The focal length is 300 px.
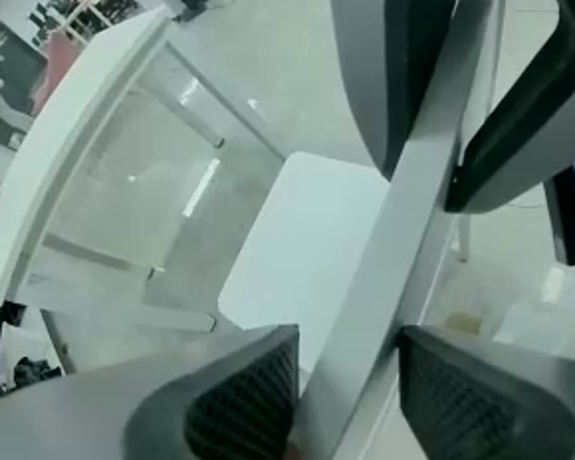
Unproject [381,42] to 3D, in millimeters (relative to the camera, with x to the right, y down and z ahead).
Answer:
(23, -48, 64)

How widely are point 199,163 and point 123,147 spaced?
0.995 meters

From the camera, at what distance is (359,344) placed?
0.099 m

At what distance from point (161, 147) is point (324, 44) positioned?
1.207 metres

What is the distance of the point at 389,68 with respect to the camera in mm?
69

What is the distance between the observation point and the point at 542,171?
0.063 m

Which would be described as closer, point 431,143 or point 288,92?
point 431,143

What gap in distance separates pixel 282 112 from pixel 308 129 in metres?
0.218

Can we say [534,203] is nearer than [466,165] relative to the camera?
No

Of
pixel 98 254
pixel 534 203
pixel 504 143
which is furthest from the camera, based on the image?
pixel 98 254

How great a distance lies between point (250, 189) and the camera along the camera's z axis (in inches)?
52.94

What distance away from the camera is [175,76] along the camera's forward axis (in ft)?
7.094

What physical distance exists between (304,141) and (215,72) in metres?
0.534

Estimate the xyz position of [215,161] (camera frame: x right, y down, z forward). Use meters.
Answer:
(-0.382, -0.346, 1.535)

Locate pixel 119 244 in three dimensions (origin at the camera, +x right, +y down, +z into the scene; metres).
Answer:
(-1.001, 0.112, 1.753)

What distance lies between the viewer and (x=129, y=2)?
4267 mm

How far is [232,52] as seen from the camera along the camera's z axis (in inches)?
73.26

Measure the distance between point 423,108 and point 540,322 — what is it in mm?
964

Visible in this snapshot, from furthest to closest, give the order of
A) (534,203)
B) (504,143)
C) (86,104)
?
1. (534,203)
2. (86,104)
3. (504,143)

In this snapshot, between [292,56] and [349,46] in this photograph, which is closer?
[349,46]

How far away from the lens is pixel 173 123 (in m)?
1.895

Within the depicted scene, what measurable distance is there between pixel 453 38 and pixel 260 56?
189.8cm

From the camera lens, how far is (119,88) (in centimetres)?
65.7
